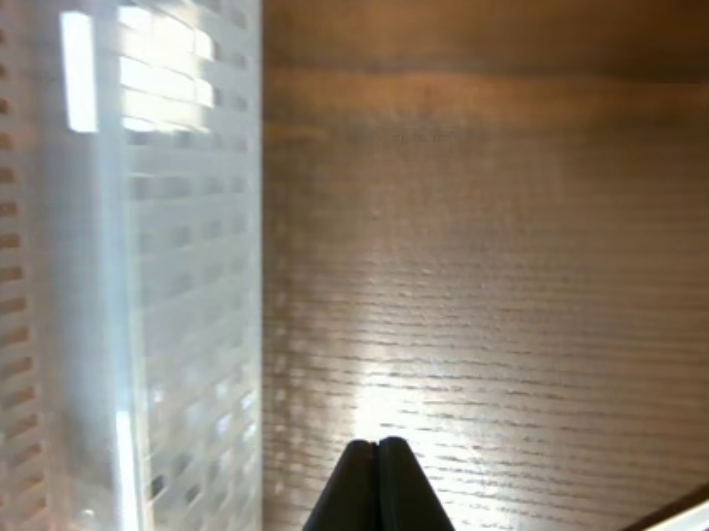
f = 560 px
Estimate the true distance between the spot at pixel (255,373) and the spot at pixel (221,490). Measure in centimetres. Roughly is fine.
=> About 5 cm, straight-line.
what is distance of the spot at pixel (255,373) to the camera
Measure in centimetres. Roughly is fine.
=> 22 cm, roughly.
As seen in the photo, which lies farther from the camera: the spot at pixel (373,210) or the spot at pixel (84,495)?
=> The spot at pixel (84,495) is deeper.
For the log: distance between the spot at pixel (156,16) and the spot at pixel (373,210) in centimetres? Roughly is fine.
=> Close to 9 cm.
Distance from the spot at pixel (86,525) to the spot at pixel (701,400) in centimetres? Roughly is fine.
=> 27 cm
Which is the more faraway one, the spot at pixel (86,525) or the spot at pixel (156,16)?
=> The spot at pixel (86,525) is further away.
